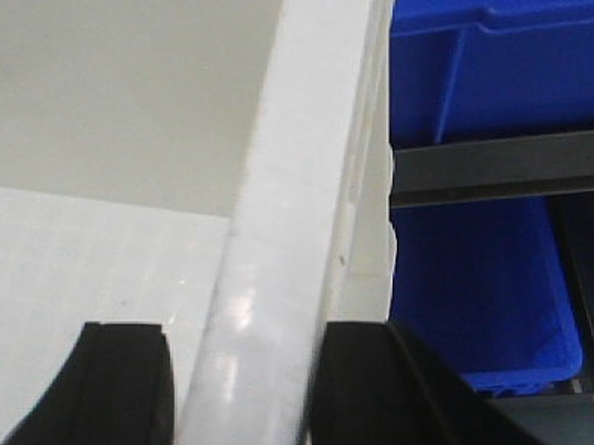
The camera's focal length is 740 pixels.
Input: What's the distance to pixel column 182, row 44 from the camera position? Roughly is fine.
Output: 0.24 metres
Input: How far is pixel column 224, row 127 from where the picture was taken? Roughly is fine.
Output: 0.29 metres
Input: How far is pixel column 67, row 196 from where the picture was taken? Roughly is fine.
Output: 0.35 metres
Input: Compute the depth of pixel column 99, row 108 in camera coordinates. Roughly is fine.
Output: 0.29 metres
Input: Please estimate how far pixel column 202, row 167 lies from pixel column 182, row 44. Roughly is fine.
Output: 0.08 metres
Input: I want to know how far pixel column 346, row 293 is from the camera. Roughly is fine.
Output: 0.30 metres
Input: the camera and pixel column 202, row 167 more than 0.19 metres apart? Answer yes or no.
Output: yes
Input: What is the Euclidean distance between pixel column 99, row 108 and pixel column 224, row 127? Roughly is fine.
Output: 0.05 metres
